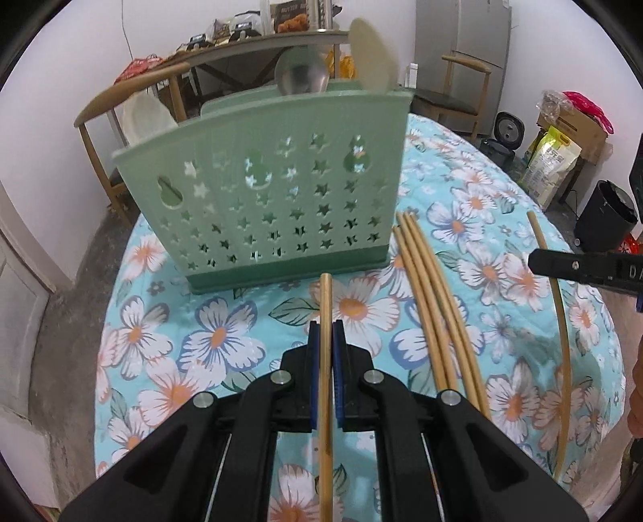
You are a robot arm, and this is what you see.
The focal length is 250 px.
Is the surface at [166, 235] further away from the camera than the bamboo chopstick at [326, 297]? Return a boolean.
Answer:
true
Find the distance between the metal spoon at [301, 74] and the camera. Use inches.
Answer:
Roughly 5.0in from the viewpoint.
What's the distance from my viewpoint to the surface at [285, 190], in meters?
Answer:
Its depth is about 0.146m.
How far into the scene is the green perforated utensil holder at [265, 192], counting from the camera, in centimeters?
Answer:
It's 14.5cm away.
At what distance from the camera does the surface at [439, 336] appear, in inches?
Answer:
Around 6.4in.
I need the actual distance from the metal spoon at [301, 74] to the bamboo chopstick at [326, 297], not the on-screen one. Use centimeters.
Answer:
Just about 14.5cm.
